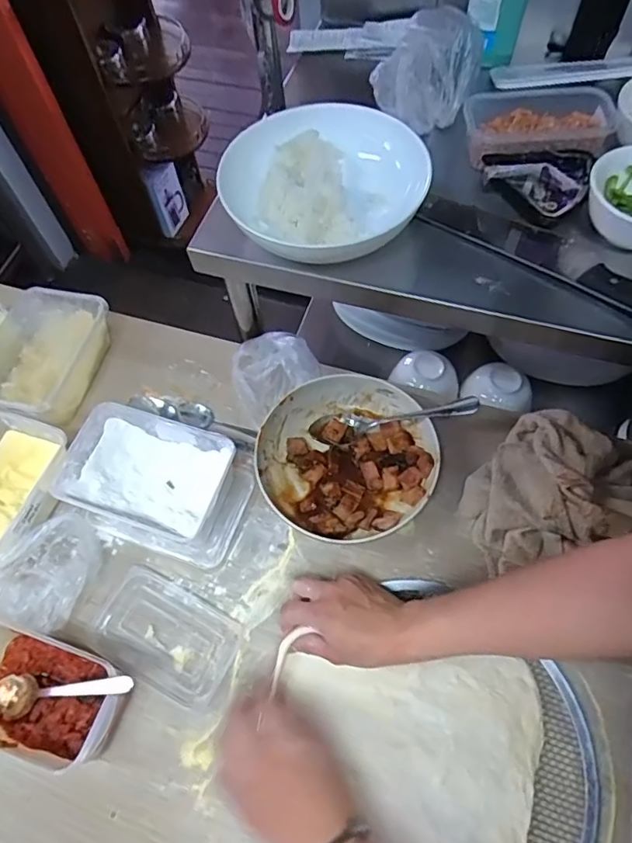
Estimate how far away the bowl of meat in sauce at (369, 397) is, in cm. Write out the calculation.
Edges: (254, 458), (441, 458)
Physical size ≈ 21.3 cm
Apparent size = 441 − 254 = 187 px
Focal length ≈ 520 px
Depth = focal length × physical size ÷ apparent size = 520 × 21.3 ÷ 187 = 59.2 cm
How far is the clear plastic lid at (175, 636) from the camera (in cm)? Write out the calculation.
Edges: (107, 602), (227, 673)
Physical size ≈ 14.3 cm
Apparent size = √((227 − 107)² + (673 − 602)²) = 139 px
Depth = focal length × physical size ÷ apparent size = 520 × 14.3 ÷ 139 = 53.5 cm
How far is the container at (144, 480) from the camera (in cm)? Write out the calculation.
Edges: (69, 447), (219, 495)
Physical size ≈ 17.5 cm
Apparent size = √((219 − 69)² + (495 − 447)²) = 157 px
Depth = focal length × physical size ÷ apparent size = 520 × 17.5 ÷ 157 = 58.0 cm
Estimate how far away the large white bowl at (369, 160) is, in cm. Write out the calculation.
Edges: (216, 180), (431, 180)
Physical size ≈ 23.3 cm
Apparent size = 431 − 216 = 215 px
Depth = focal length × physical size ÷ apparent size = 520 × 23.3 ÷ 215 = 56.4 cm
